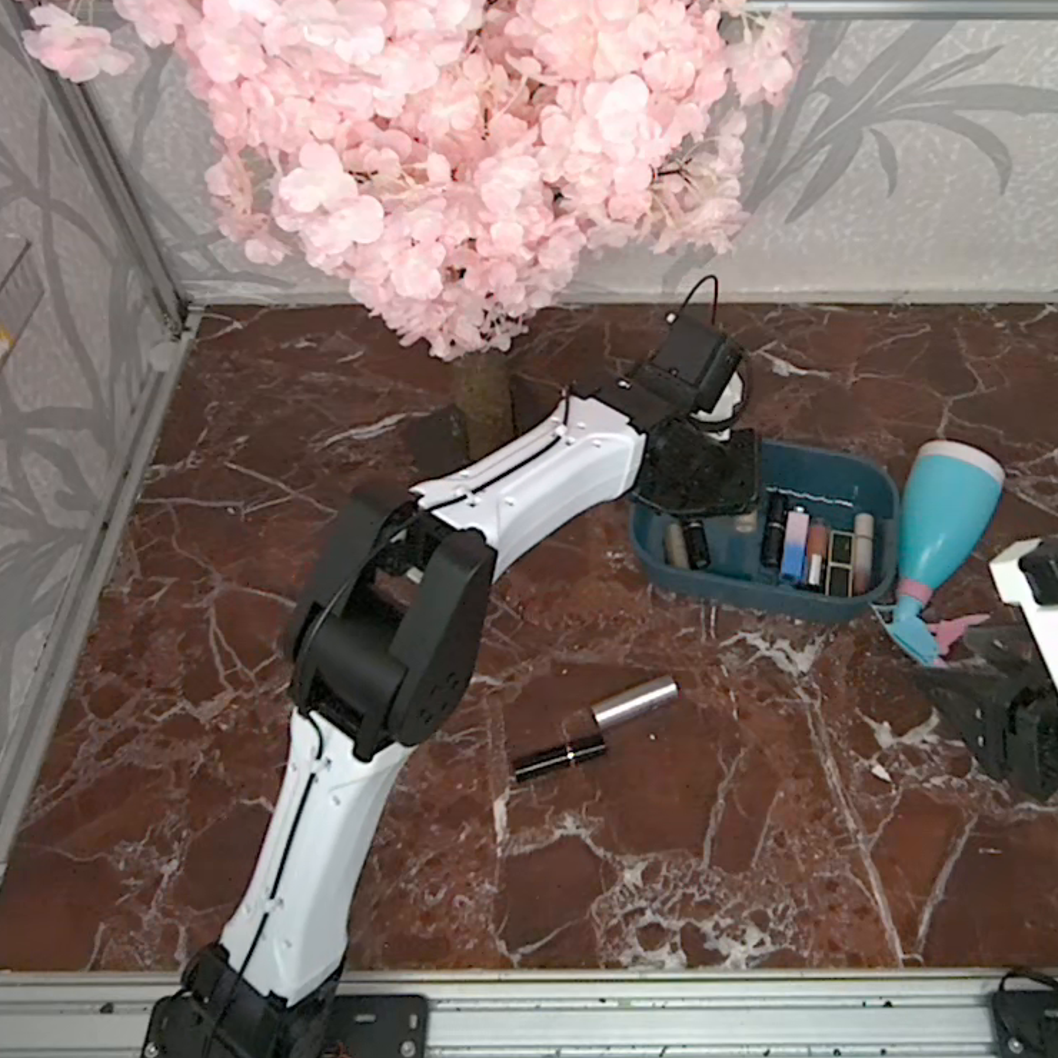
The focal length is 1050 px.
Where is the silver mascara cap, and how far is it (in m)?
(652, 696), 0.910 m
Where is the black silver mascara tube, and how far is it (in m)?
(572, 754), 0.875 m
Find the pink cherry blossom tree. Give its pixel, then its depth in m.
(461, 72), 0.680 m
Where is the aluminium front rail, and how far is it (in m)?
(501, 1054), 0.761 m
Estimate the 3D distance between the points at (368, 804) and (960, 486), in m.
0.617
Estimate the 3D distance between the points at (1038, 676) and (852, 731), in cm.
33.4
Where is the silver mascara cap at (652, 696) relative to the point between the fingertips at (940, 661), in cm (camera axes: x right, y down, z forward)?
-18.7, 8.3, 20.6
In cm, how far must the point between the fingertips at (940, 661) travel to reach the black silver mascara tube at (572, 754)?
32.9
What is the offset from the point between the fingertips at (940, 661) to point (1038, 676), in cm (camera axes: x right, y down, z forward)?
2.7, -1.6, -9.9
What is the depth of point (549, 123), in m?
0.689
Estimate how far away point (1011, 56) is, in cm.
104.1
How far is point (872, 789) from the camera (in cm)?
87.6
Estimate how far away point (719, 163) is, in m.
0.771
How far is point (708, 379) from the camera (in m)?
0.815
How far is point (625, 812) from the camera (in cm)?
86.3
